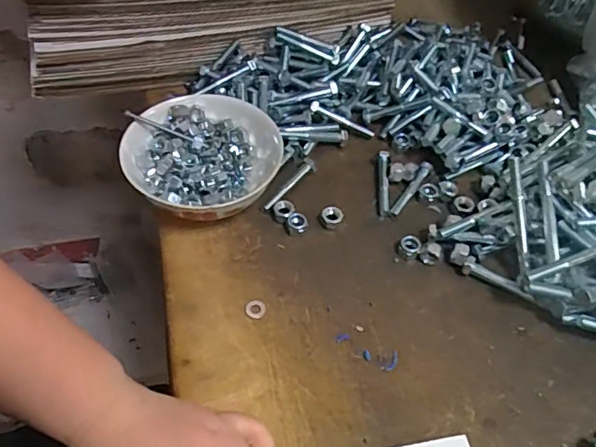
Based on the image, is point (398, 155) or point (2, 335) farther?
point (398, 155)

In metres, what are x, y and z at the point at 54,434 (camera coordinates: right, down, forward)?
(-0.134, 0.116, 0.284)

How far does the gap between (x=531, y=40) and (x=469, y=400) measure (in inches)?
21.02

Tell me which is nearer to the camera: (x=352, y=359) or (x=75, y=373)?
(x=75, y=373)

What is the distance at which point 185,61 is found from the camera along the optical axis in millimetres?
546

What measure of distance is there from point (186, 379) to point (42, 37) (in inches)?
14.08

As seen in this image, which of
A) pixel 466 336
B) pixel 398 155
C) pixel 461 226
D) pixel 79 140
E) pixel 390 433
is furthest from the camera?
pixel 79 140

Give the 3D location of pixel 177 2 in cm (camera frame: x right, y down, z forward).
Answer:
(-12.0, -22.0, 51.4)

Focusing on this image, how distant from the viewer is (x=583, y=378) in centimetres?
39.2

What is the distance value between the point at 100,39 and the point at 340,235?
303 mm

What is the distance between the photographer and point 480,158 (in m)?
0.521

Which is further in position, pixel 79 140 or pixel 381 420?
pixel 79 140

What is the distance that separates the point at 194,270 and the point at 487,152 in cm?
31.2

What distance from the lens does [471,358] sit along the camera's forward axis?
0.395m

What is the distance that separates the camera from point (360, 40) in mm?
571

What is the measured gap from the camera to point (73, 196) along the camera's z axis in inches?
39.51

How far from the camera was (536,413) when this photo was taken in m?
0.371

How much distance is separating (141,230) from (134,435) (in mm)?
801

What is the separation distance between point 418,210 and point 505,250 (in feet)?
0.277

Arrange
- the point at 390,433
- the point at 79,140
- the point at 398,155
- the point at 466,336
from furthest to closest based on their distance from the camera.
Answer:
the point at 79,140 > the point at 398,155 > the point at 466,336 > the point at 390,433

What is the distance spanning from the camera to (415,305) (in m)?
0.422

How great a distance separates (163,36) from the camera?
529 millimetres

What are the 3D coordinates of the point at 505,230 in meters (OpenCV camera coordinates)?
(0.176, 0.006, 0.439)
